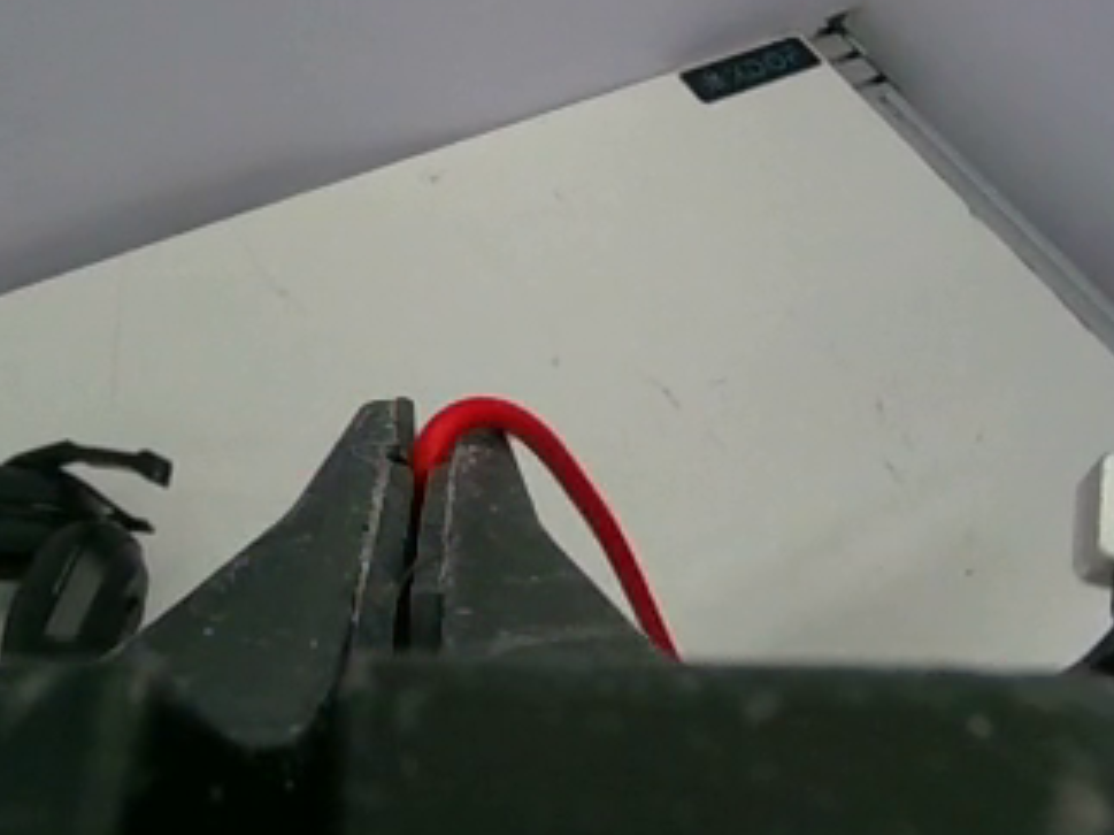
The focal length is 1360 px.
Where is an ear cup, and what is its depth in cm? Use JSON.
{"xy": [84, 584], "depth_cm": 60.6}
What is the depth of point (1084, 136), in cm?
90.5
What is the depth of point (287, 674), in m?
0.078
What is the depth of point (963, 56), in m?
0.972
